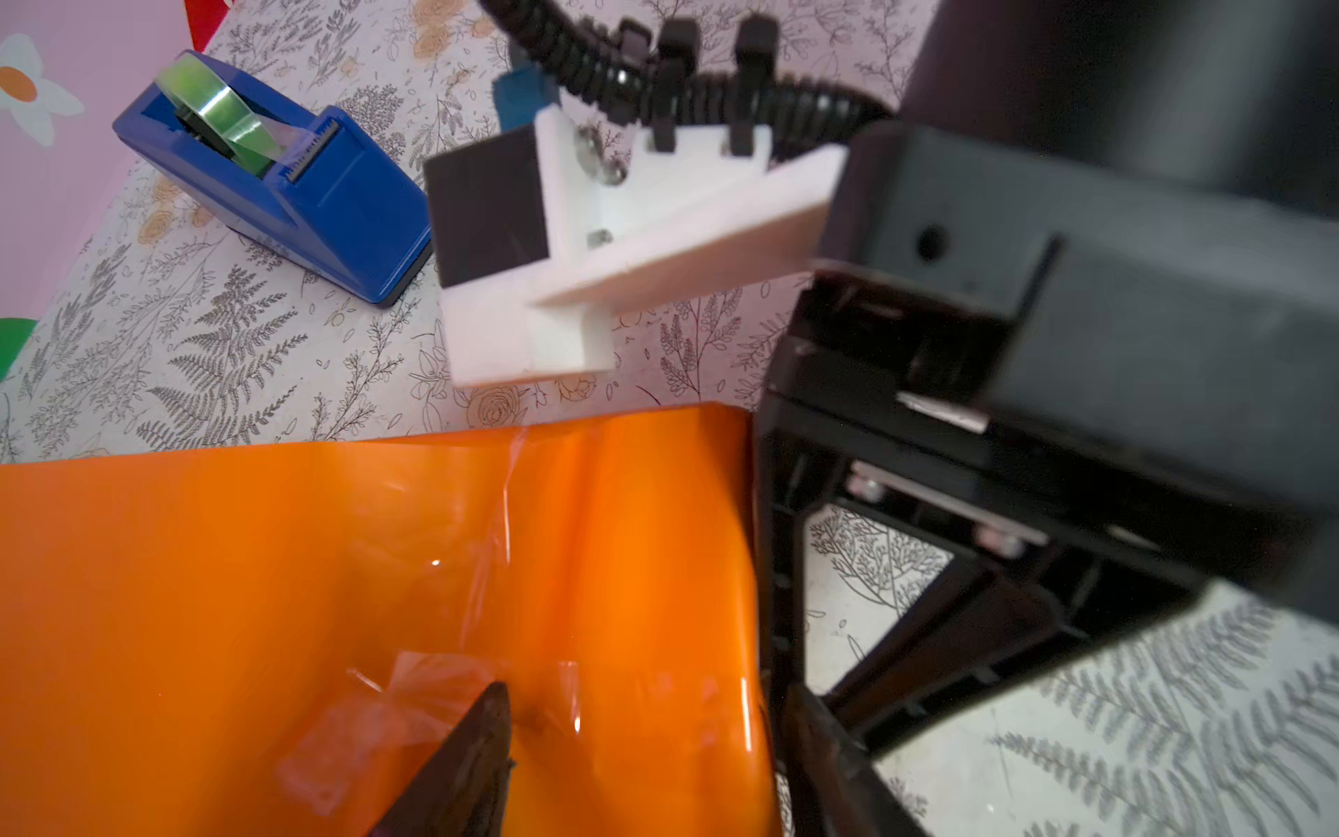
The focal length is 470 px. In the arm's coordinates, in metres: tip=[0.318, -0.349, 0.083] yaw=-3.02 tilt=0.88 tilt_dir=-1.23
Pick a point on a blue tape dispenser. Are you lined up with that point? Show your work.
Blue tape dispenser: at (290, 203)
Spot straight below the gripper: (645, 710)
Gap right in the picture ≈ -0.155 m
Gap up in the picture ≈ 0.173 m
Picture right, in the arm's axes = (cos(yaw), sin(yaw)) = (cos(-3.02), sin(-3.02)) = (-0.993, -0.121)
Picture up, in the arm's axes = (-sin(yaw), cos(yaw)) = (0.121, -0.993)
Move = gap right × picture right + gap up × picture up = -0.155 × (-0.993, -0.121) + 0.173 × (0.121, -0.993) = (0.175, -0.153) m
Target = tip + move = (0.318, -0.349) + (0.175, -0.153) = (0.493, -0.502) m
Distance to move = √(0.175² + (-0.153)²) = 0.232 m
Lined up (within 0.02 m)? 0.232 ≥ 0.02, so no
